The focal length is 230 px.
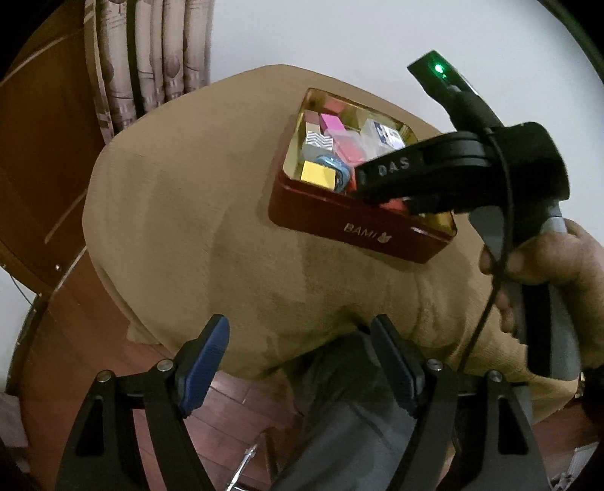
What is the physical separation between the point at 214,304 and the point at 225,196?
9.8cm

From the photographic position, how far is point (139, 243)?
0.636 feet

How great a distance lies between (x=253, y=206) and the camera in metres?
0.199

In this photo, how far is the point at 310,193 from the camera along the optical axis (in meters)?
0.158

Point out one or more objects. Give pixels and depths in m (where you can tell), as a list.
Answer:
- curtain (150,56)
- tan cloth (189,212): 0.187 m
- red tin (358,226): 0.178 m
- grey-trousered leg (339,415): 0.169 m
- wooden door (34,151)

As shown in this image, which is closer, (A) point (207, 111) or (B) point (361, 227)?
(B) point (361, 227)

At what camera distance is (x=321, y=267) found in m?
0.186

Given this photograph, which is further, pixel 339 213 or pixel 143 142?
pixel 143 142

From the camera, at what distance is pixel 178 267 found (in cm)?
19.2

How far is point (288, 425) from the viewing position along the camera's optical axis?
1.786ft

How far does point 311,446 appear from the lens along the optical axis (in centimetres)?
15.2

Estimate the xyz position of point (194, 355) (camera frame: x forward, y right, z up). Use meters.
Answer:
(0.075, -0.040, -0.037)

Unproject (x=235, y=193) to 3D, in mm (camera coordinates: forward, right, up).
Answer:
(202, -59, 58)

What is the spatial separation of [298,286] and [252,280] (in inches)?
1.40

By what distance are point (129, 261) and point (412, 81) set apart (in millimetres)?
725

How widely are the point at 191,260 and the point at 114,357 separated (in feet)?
2.206

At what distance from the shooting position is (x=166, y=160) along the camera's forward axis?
20.4 cm

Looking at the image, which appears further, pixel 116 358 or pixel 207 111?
pixel 116 358
